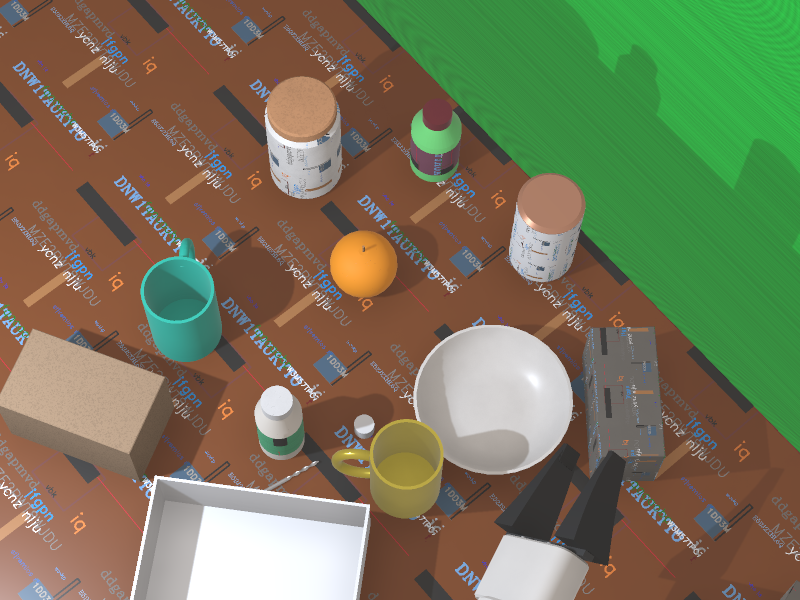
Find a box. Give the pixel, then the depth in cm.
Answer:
[624, 400], 170.2 cm

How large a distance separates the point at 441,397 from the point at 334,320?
137mm

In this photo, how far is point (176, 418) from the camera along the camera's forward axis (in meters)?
1.77

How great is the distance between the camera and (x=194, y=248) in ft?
6.05

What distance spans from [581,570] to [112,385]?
47.9 centimetres

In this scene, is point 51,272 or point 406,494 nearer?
point 406,494

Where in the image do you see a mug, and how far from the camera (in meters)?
(401,465), 1.750 meters

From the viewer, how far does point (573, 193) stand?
5.702 ft

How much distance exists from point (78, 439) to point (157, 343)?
0.471 ft

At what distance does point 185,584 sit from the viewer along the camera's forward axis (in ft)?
5.58

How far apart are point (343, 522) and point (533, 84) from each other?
0.84 meters

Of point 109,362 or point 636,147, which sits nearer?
point 109,362

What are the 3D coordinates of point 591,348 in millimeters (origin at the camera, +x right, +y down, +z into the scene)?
(184, 47, 1727)

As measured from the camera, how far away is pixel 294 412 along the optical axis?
1682 mm

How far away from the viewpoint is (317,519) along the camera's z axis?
172.2cm

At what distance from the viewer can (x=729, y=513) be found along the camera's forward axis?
174.0 centimetres

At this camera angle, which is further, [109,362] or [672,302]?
[672,302]

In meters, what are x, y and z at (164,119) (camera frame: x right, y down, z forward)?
(-0.249, -0.191, 1.902)

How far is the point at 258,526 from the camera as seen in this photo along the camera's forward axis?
172.5 centimetres
